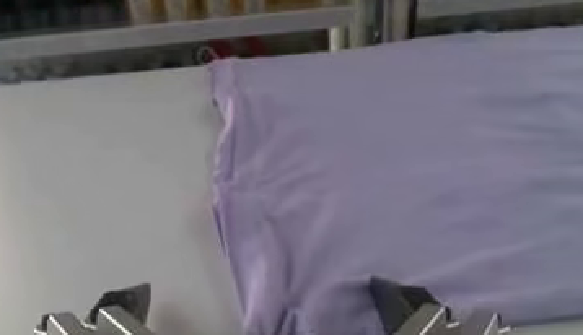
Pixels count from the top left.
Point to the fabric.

(x=490, y=165)

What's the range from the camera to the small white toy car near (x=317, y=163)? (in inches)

I can't see the small white toy car here.

